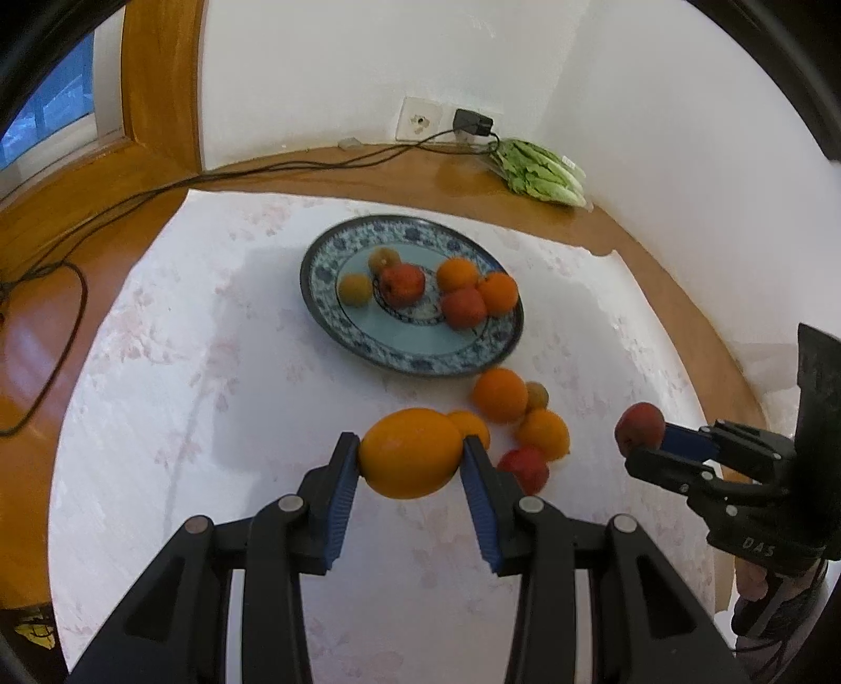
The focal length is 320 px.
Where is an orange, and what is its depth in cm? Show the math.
Pixel: (410, 454)
Opposite edges: (358, 453), (461, 453)
Apparent size = 461 − 358 = 103 px
Real size ≈ 3.7 cm
Distance from the camera = focal length × real size / apparent size = 320 × 3.7 / 103 = 11.5 cm
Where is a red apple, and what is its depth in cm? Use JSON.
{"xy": [640, 426], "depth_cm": 13.7}
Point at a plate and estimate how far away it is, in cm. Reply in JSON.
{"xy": [413, 340], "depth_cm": 22.4}
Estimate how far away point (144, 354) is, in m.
0.17
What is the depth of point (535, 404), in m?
0.20
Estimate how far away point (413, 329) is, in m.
0.23
